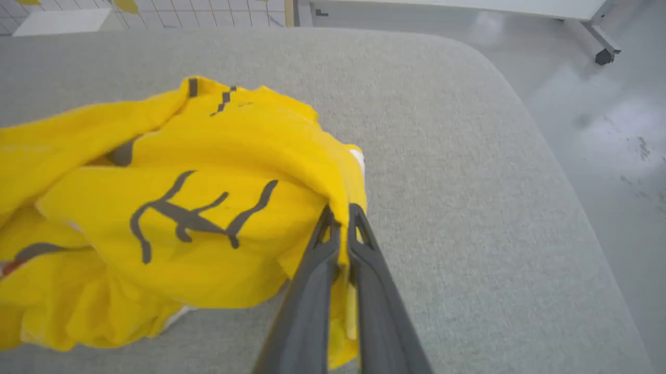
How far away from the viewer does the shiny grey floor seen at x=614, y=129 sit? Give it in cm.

Approximately 74.3 cm.

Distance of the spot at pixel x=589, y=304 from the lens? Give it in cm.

Approximately 17.9 cm.

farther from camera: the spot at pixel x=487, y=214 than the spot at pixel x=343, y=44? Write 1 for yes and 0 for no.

0

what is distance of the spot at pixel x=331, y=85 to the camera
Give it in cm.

Approximately 24.0 cm.

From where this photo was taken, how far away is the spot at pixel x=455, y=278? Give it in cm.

Approximately 17.6 cm.

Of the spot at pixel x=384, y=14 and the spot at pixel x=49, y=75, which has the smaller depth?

The spot at pixel x=49, y=75.

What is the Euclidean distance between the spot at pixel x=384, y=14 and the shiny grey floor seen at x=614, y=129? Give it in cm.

Approximately 82.4 cm.

